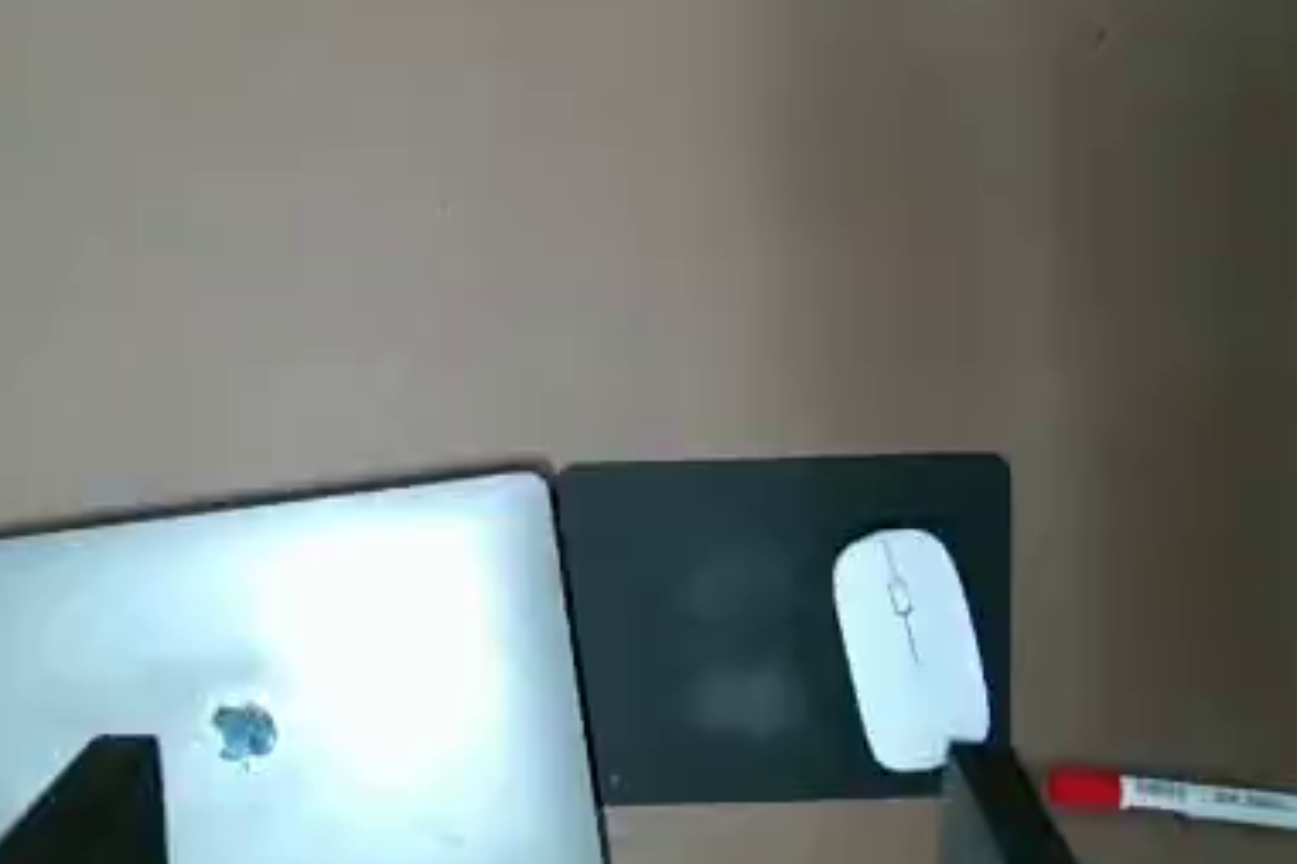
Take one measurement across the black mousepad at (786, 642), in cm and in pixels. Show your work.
Physical size ≈ 16.1 cm
Edge pixels: (782, 462), (791, 800)
Apparent size = √((791 − 782)² + (800 − 462)²) = 338 px
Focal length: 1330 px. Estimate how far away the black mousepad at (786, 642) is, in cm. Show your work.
Distance = focal length × physical size ÷ apparent size = 1330 × 16.1 ÷ 338 = 63.4 cm
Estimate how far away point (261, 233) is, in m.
0.594
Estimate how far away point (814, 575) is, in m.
0.607
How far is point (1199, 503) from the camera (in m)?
0.607
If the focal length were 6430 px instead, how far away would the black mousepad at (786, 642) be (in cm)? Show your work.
Distance = focal length × physical size ÷ apparent size = 6430 × 16.1 ÷ 338 = 306.3 cm
